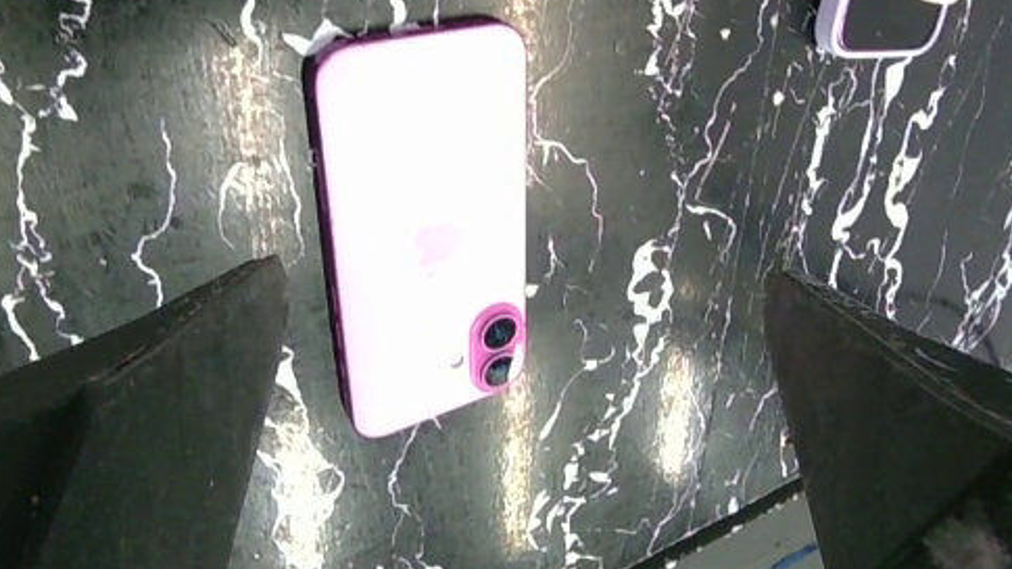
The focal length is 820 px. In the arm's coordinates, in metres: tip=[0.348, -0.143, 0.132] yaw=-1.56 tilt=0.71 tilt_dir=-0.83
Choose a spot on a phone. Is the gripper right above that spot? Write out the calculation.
Phone: pixel (418, 111)
Spot straight below the gripper: (322, 108)
Gap right in the image ≈ 0.031 m
Gap up in the image ≈ -0.006 m
Image right, in the arm's axes = (cos(yaw), sin(yaw)) = (cos(-1.56), sin(-1.56)) = (0.011, -1.000)
Image up, in the arm's axes = (-sin(yaw), cos(yaw)) = (1.000, 0.011)
Move = gap right × image right + gap up × image up = 0.031 × (0.011, -1.000) + (-0.006) × (1.000, 0.011) = (-0.006, -0.031) m
New position = tip + move = (0.348, -0.143) + (-0.006, -0.031) = (0.342, -0.174) m
Length of the move = √((-0.006)² + (-0.031)²) = 0.032 m
Lined up (within 0.02 m)? 0.032 ≥ 0.02, so no
